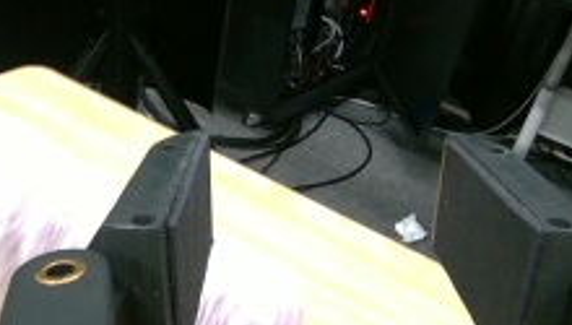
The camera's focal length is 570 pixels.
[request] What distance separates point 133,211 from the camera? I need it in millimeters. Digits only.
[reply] 78
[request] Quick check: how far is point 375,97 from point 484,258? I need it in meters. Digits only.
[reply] 2.120
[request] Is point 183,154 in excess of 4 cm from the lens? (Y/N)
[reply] Y
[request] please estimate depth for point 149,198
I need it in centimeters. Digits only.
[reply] 8.2
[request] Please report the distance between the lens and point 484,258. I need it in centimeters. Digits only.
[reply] 8.6
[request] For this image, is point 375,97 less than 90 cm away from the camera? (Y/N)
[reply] N
